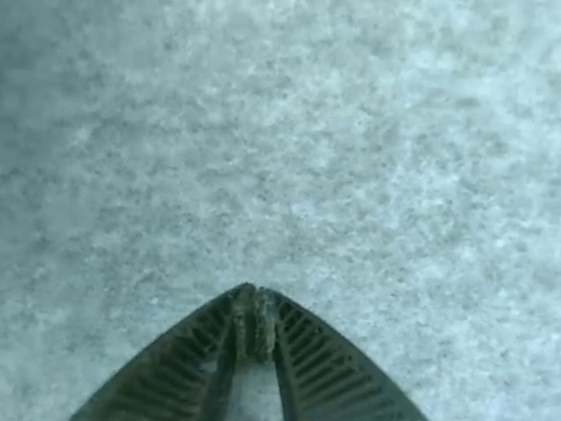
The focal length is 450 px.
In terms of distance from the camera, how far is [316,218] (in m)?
0.118

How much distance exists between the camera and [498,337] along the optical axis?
120 mm

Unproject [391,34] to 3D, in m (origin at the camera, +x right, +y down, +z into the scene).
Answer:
(0.028, -0.045, 0.116)

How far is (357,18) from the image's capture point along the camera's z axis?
11.6 cm

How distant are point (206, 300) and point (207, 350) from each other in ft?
0.080

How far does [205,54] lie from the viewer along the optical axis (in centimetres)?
11.6

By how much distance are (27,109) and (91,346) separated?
6.3 centimetres

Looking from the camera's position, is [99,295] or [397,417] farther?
[99,295]

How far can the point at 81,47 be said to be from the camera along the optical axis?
0.380 feet

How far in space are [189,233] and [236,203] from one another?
0.014m

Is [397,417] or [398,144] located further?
[398,144]

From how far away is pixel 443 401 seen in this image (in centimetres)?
12.0

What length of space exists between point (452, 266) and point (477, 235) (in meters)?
0.010

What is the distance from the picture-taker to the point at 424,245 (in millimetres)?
119

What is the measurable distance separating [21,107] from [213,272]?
0.211ft

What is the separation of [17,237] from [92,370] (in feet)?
0.130

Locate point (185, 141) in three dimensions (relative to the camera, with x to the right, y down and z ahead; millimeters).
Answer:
(-24, -18, 117)

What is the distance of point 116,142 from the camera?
0.384 ft

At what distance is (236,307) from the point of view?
108 mm

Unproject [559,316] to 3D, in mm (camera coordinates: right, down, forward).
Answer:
(74, 28, 120)
